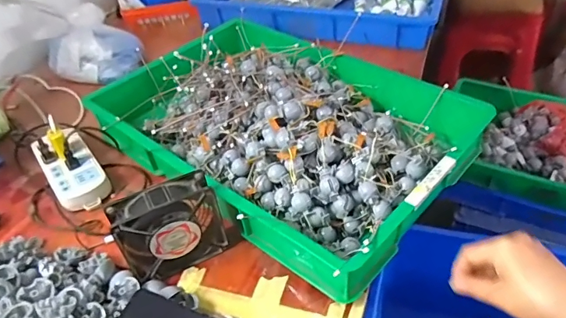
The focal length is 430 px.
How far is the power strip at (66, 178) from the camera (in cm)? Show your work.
Opposite edges: (44, 135), (88, 208)
Physical size ≈ 13.9 cm
Apparent size = sqrt((88 - 44)^2 + (208 - 135)^2) = 85 px
Depth = focal length * physical size / apparent size = 430 * 13.9 / 85 = 70.3 cm
